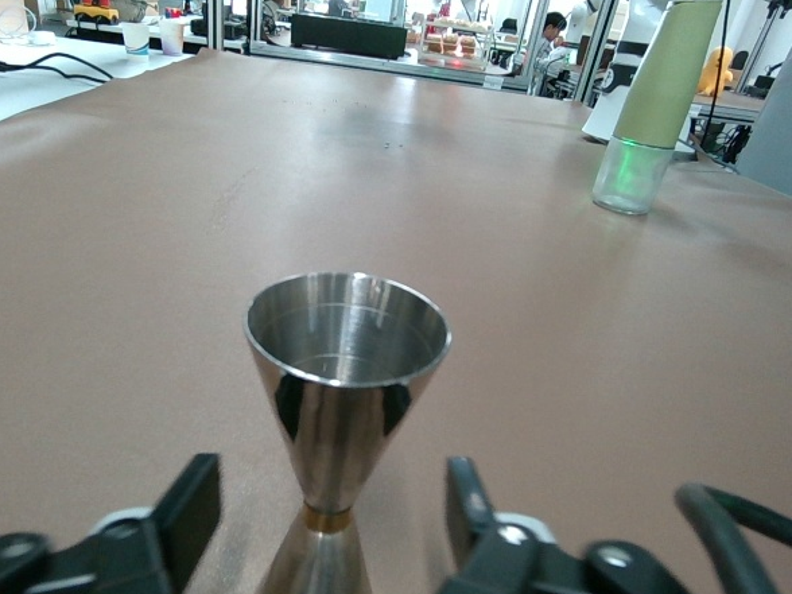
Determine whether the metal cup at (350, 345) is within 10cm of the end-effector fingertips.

yep

